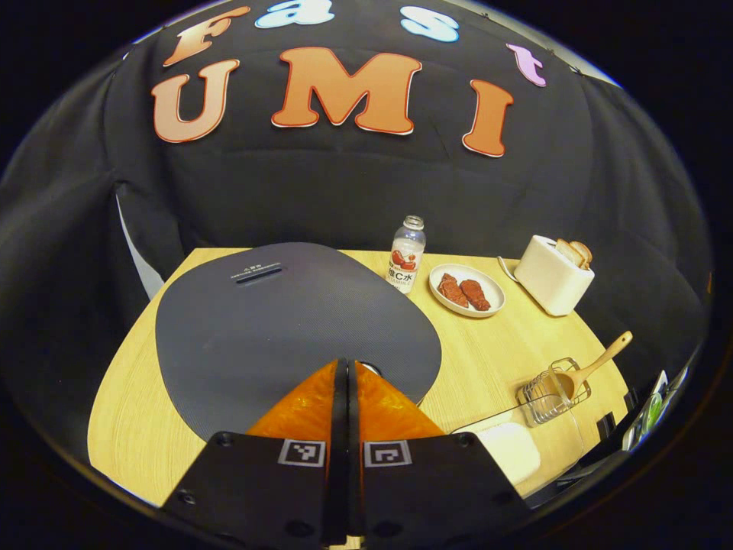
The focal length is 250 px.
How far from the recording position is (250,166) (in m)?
0.533

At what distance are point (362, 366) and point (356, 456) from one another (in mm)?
78

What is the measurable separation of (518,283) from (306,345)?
0.690 meters

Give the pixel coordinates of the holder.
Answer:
[553,389]

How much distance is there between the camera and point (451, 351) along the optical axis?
1.285 ft

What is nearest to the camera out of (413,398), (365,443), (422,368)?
(365,443)

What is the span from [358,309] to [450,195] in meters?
0.561

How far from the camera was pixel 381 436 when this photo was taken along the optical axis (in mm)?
75

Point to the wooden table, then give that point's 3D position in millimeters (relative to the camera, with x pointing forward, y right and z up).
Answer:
(495, 344), at (406, 252, -147)

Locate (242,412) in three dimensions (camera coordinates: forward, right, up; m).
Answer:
(0.112, -0.073, -0.095)

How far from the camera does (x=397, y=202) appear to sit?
632 millimetres

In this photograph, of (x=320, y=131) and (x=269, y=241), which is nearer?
(x=320, y=131)

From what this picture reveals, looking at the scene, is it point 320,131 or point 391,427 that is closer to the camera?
point 391,427

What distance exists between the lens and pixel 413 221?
0.444 metres

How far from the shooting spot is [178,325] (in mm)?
151

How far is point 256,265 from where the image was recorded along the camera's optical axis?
232 mm

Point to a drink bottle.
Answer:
[405, 253]

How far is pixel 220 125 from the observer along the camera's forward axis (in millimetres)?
437

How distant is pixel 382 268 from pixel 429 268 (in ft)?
0.443

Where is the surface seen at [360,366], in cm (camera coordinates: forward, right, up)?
(13.9, -0.3, -6.3)
